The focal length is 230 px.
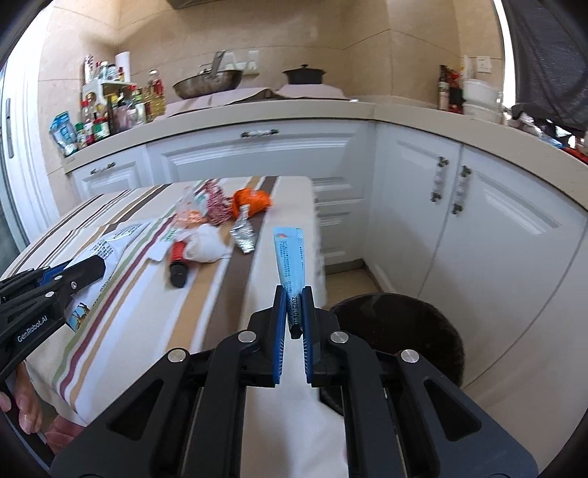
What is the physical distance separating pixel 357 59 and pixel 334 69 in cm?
19.4

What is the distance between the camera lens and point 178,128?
0.589m

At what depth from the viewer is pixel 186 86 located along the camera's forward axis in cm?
69.2

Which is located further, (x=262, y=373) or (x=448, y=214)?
(x=448, y=214)

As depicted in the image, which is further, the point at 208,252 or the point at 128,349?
the point at 208,252

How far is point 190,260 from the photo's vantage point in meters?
0.247

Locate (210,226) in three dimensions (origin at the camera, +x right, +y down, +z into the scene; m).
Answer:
(-0.093, -0.012, 0.241)

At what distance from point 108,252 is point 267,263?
161 millimetres

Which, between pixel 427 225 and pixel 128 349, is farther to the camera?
pixel 427 225

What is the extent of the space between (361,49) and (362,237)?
95.2cm

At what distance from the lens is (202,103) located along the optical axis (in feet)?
2.255

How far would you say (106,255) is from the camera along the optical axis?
13.6 centimetres

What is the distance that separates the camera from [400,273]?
743mm

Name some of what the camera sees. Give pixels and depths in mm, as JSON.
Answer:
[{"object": "flattened blue tube", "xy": [290, 260], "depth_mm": 150}]

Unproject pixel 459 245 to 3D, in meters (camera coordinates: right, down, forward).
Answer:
(0.401, 0.018, 0.445)

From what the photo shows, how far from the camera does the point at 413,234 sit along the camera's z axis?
63.5 centimetres

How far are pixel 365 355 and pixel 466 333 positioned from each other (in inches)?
22.49

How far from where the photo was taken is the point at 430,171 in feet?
1.676
